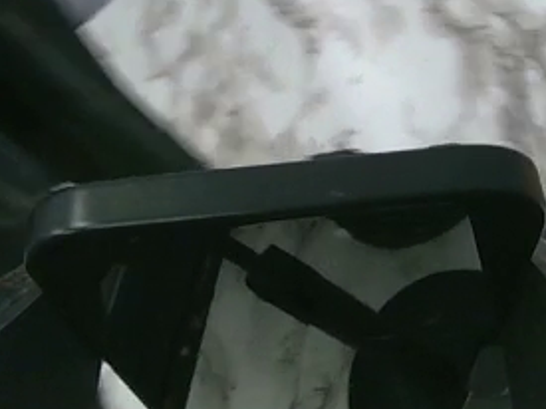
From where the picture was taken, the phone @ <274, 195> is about 0.10 m away.
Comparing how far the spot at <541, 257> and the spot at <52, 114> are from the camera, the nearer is the spot at <541, 257>.
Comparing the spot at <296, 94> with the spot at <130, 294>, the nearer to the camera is the spot at <130, 294>.
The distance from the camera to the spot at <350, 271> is 0.11 m.
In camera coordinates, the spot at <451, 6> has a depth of 0.43 m.
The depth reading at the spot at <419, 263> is 0.11 m.
